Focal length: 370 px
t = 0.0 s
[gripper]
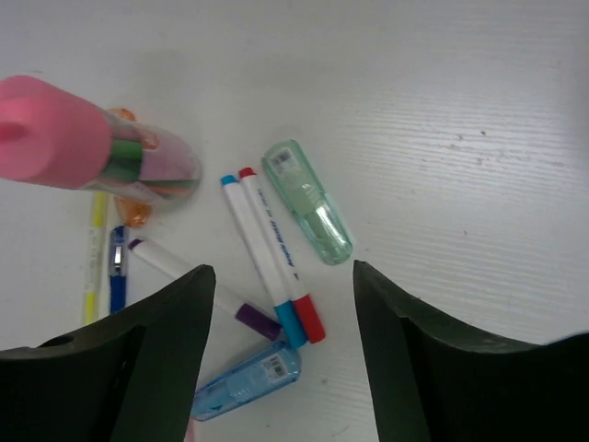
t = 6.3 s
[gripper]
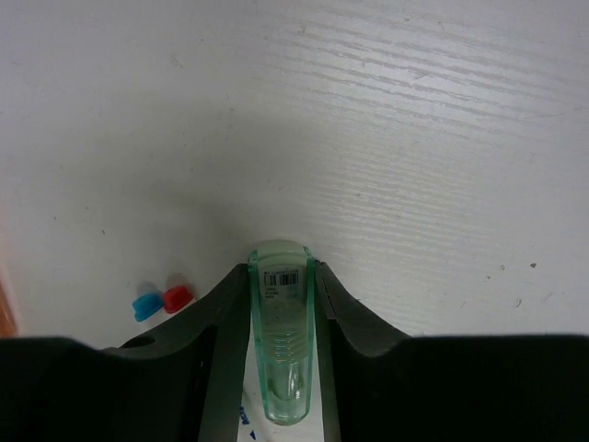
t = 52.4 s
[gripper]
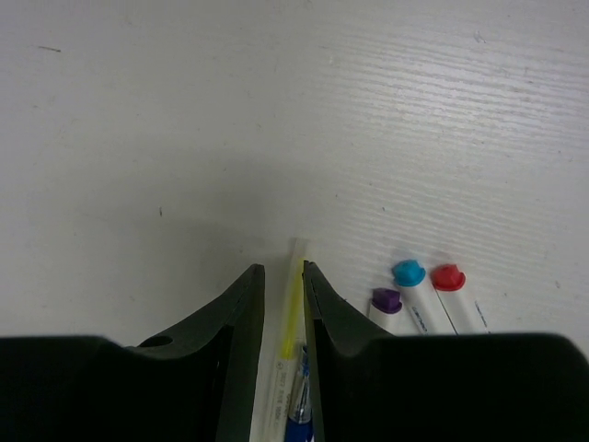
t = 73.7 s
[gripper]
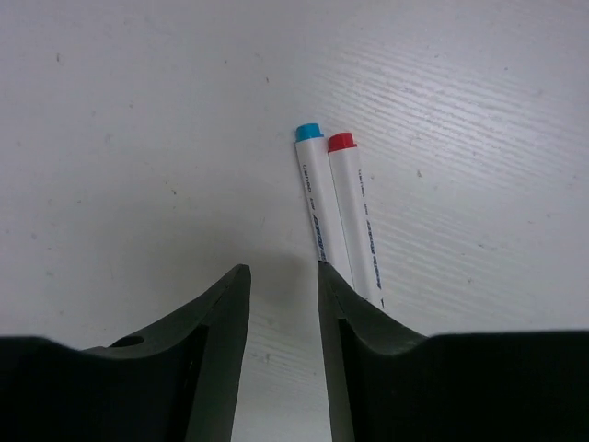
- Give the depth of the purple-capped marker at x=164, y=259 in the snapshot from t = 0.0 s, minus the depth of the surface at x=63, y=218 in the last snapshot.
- 7.8 centimetres
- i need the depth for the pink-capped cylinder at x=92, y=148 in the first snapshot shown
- approx. 15.1 centimetres
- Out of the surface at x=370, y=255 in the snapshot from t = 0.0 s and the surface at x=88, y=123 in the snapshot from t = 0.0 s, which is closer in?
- the surface at x=88, y=123 in the snapshot from t = 0.0 s
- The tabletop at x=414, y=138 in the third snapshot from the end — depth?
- approx. 13.6 centimetres
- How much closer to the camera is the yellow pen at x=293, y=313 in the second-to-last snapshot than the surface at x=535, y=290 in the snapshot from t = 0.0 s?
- 4.9 centimetres
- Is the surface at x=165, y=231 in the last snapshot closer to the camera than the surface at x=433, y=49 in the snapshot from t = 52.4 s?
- no
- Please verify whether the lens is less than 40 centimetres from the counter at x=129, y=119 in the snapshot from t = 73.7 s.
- yes
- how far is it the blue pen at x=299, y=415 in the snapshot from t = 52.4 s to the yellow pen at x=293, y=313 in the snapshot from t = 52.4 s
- approx. 4.9 centimetres
